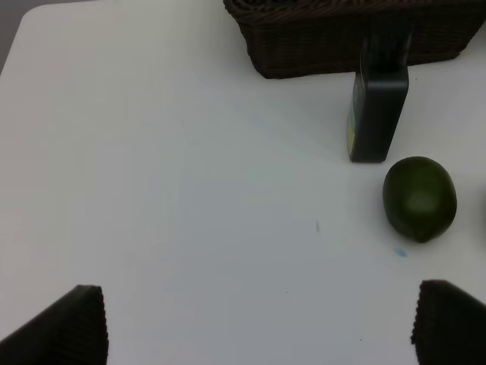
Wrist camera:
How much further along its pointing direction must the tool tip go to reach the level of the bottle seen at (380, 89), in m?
Along where the gripper points, the separation between its tips and the bottle seen at (380, 89) is 0.266m.
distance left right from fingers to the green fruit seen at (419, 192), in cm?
Centering the tool tip on the green fruit seen at (419, 192) calls for a sideways translation of 13.6cm right.
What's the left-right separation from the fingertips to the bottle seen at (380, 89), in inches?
The lateral offset of the bottle seen at (380, 89) from the gripper fingertips is 4.1in right.
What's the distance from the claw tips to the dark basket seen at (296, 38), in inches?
Measured at the fingertips, my distance to the dark basket seen at (296, 38) is 15.1in.
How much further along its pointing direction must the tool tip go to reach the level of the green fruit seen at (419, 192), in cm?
The forward offset of the green fruit seen at (419, 192) from the gripper's fingertips along the gripper's axis is 23.6cm.
